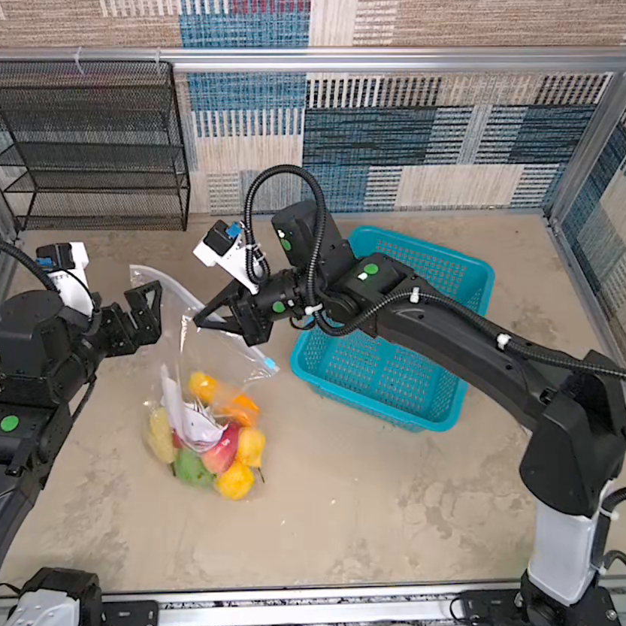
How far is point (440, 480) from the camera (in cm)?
87.4
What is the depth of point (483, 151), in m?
1.151
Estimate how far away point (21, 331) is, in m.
0.511
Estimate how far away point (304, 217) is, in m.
0.618
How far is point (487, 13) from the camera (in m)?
0.925
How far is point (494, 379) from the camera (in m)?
0.523
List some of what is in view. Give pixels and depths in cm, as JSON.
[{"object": "black wire mesh shelf", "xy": [56, 137], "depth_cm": 110.3}]
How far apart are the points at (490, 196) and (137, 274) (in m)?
0.821
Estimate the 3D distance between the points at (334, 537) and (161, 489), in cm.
26.9
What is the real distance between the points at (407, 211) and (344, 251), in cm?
67.8
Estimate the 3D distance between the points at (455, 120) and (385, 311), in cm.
66.6
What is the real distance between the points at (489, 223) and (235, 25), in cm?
68.2
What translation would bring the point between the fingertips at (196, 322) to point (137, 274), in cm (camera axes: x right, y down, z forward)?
-8.8, -6.2, 5.0
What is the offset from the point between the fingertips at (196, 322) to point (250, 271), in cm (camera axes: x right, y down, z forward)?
7.3, -6.6, -7.2
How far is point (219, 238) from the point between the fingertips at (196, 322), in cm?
13.7
